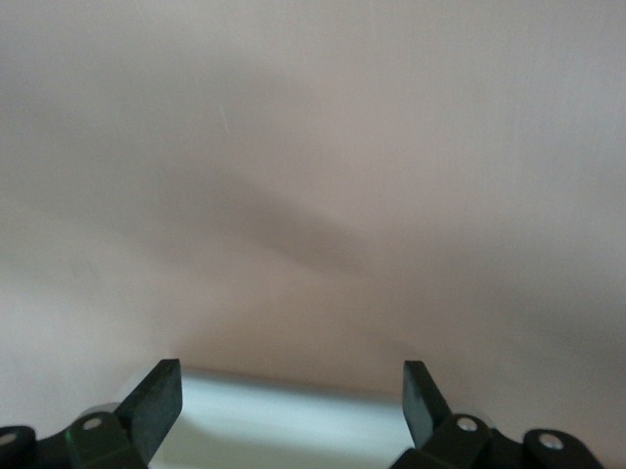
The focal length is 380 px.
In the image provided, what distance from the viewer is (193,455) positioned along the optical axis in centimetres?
32.3

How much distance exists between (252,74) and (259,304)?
0.535 ft

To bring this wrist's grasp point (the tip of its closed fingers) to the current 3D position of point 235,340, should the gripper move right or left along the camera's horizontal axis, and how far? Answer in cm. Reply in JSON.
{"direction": "left", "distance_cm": 5.5}

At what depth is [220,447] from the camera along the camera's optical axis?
0.31 m

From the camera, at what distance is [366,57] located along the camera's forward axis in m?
0.22

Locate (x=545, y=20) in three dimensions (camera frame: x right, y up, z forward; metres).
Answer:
(0.126, 0.120, 0.206)

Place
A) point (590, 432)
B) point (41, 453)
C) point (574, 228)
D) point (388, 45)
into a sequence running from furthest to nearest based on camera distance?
1. point (590, 432)
2. point (574, 228)
3. point (388, 45)
4. point (41, 453)

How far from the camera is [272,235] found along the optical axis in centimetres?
27.1

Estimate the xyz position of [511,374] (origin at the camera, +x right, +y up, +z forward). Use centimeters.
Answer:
(14.7, -10.3, 28.3)

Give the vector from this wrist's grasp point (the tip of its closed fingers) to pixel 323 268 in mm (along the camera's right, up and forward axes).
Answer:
(15, 41, 110)

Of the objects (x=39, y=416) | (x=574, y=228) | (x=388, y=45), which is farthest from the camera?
(x=39, y=416)

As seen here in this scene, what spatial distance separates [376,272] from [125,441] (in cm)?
20.0

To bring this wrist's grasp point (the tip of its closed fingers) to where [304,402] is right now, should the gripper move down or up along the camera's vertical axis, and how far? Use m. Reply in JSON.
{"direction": "down", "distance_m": 0.065}

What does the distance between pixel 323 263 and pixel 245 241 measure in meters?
0.06

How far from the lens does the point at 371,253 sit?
0.872ft

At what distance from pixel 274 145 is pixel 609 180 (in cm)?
20.9

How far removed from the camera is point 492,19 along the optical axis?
0.21 meters

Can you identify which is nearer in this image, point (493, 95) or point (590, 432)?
point (493, 95)

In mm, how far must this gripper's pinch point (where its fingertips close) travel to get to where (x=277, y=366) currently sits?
154

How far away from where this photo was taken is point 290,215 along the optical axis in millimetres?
264

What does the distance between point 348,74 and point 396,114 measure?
0.04 metres

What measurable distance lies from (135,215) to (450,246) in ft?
0.75

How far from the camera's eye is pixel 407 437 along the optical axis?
0.29 metres

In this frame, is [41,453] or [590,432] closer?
[41,453]

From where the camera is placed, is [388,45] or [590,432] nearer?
[388,45]

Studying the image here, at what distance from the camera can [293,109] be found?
0.788ft

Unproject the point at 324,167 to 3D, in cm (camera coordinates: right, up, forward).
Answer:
(0.5, 4.7, 25.0)
